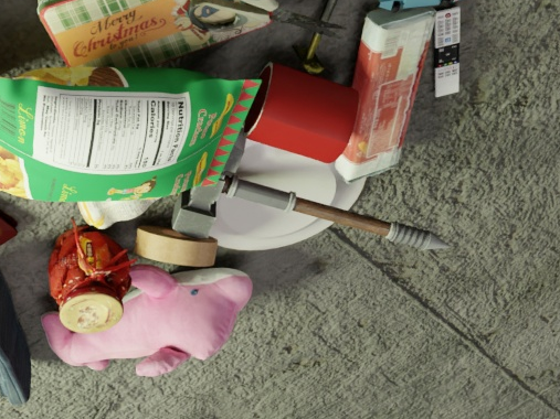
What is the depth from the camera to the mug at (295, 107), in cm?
107.2
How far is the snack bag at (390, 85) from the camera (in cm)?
110.9
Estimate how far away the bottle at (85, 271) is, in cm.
114.9
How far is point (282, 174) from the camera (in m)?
1.185
